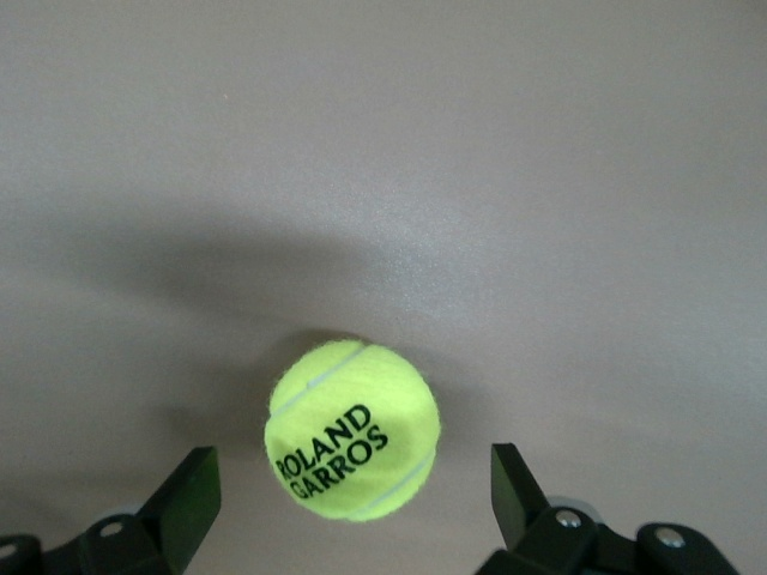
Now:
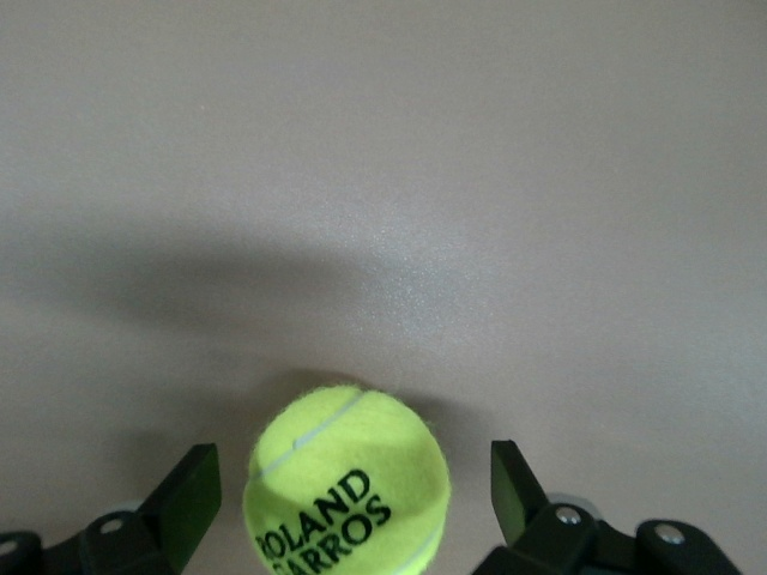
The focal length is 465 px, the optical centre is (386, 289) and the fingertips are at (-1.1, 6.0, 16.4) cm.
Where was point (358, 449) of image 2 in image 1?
[361, 389]
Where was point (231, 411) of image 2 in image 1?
[244, 379]
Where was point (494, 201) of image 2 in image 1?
[485, 181]
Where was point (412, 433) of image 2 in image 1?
[408, 378]
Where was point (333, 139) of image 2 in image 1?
[341, 124]
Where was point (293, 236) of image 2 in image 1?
[305, 211]
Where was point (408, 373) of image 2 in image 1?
[406, 333]
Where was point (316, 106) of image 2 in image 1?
[326, 94]
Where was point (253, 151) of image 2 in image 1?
[270, 135]
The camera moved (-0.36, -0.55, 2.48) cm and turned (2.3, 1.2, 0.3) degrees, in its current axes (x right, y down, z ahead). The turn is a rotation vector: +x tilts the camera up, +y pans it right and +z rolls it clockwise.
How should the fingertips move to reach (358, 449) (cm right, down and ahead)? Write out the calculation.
Same point in image 1: (361, 389)
Lens distortion: small
Corrected for the turn = (361, 389) rotated by (-2.3, -1.2, -0.3) degrees = (352, 409)
Disparity in y = 409 - 449 = -40 px
Pixels from centre = 409 - 289 = 120 px
Depth = (focal length * move down - pixels from centre * move ahead) / disparity = (465 * (-0.55) - 120 * 2.48) / (-40) = (-255.75 - 297.6) / (-40) = -553.35 / (-40) = 13.8 cm
Right of the camera = (x - centre x) * depth / focal length = (358 - 386) * 13.8 / 465 = -0.8 cm
Down from the camera = (y - centre y) * depth / focal length = (449 - 289) * 13.8 / 465 = 4.7 cm
From the fingertips = (right, down, depth) - fingertips = (-0.8, 4.7, 13.8) - (-1.1, 6.0, 16.4) = (0.3, -1.3, -2.6) cm
If I closed now, would that point be between the fingertips? maybe
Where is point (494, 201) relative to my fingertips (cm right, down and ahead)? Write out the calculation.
Same point in image 1: (485, 181)
Lens distortion: small
Corrected for the turn = (485, 181) rotated by (-2.3, -1.2, -0.3) degrees = (474, 200)
Disparity in x = 474 - 494 = -20 px
Pixels from centre = 474 - 386 = 88 px
Depth = (focal length * move right - pixels from centre * move ahead) / disparity = (465 * (-0.36) - 88 * 2.48) / (-20) = (-167.4 - 218.24) / (-20) = -385.64 / (-20) = 19.3 cm
Right of the camera = (x - centre x) * depth / focal length = (494 - 386) * 19.3 / 465 = 4.5 cm
Down from the camera = (y - centre y) * depth / focal length = (201 - 289) * 19.3 / 465 = -3.7 cm
From the fingertips = (right, down, depth) - fingertips = (4.5, -3.7, 19.3) - (-1.1, 6.0, 16.4) = (5.6, -9.7, 2.9) cm
If I closed now, would that point be between the fingertips? no
